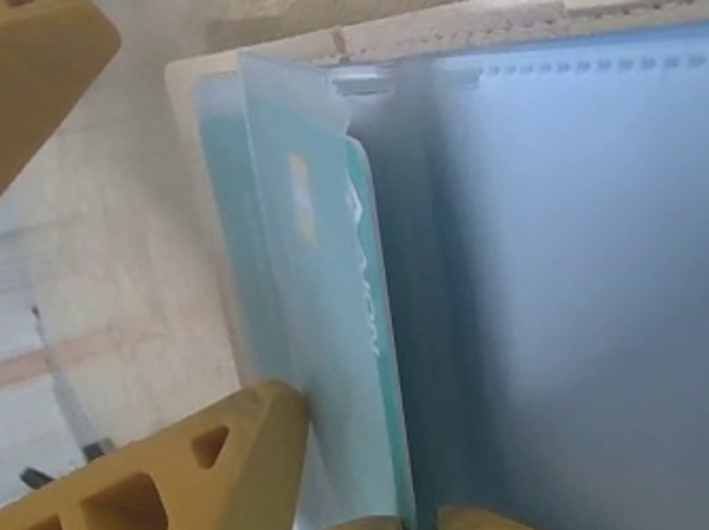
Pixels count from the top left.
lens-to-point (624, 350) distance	7 cm
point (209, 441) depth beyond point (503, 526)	4 cm
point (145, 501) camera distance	12 cm
